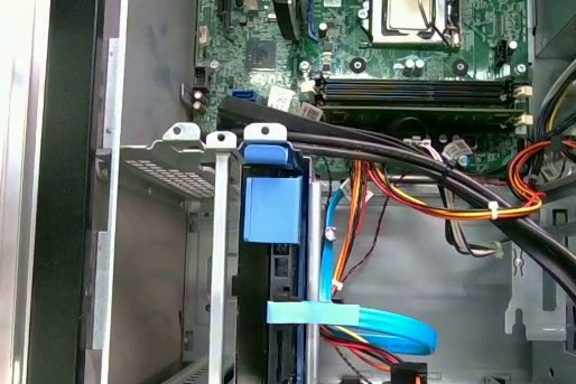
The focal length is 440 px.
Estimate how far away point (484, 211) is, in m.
0.231
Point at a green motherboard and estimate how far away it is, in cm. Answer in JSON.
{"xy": [244, 54], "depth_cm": 32.6}
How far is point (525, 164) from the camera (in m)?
0.312
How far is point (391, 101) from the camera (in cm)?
31.4
